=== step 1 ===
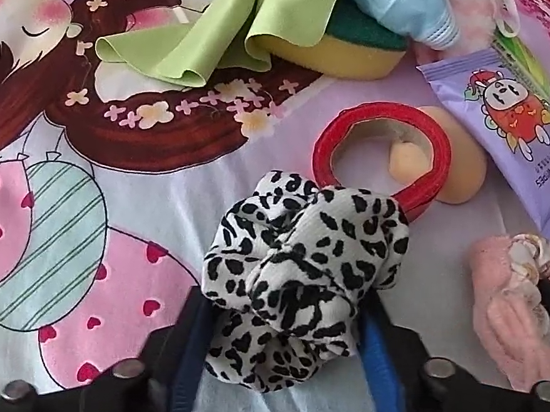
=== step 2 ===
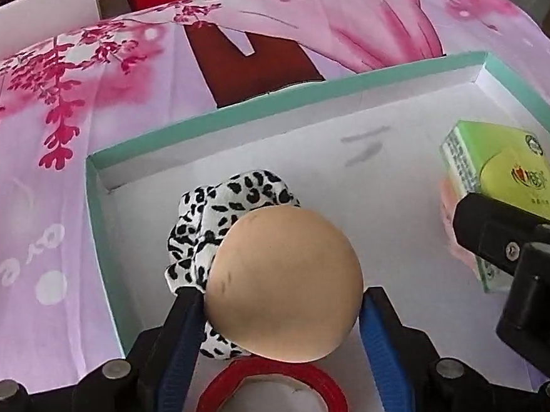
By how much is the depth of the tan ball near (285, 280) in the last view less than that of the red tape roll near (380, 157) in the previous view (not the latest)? 6.4 centimetres
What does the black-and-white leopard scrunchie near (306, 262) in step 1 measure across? 4.6 centimetres
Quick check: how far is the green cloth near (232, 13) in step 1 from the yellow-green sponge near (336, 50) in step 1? 5.3 centimetres
